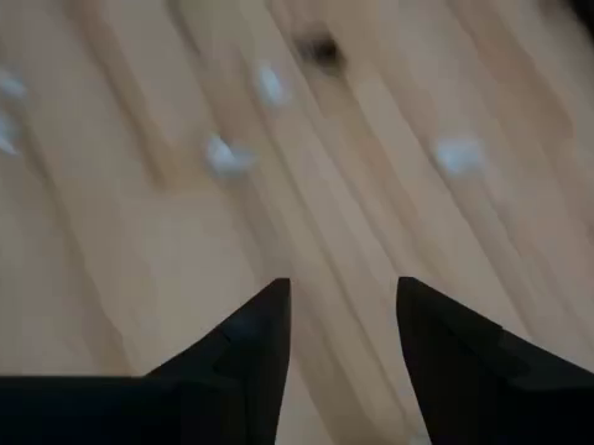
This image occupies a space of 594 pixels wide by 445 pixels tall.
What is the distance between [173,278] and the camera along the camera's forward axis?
0.29 meters

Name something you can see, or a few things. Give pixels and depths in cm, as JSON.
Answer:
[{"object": "black trinket", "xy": [318, 50], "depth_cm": 29.2}]

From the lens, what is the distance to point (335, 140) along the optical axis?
0.931ft

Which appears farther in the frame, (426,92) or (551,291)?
(426,92)

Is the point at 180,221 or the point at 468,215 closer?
the point at 468,215

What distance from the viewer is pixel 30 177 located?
313mm

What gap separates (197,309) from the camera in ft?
0.93

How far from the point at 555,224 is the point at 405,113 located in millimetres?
122

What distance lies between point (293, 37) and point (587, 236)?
0.795 feet

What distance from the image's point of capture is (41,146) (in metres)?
0.32

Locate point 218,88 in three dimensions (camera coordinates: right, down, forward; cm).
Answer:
(-5.8, -10.0, 30.0)

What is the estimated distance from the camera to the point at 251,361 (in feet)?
0.21

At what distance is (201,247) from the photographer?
288mm

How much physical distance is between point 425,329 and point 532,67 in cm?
26.4

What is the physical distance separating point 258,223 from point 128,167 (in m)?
0.11

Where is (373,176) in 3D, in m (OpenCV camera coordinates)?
(0.052, -0.032, 0.277)

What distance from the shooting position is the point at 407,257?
268 millimetres

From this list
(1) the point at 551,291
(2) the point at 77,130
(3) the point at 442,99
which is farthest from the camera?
(2) the point at 77,130
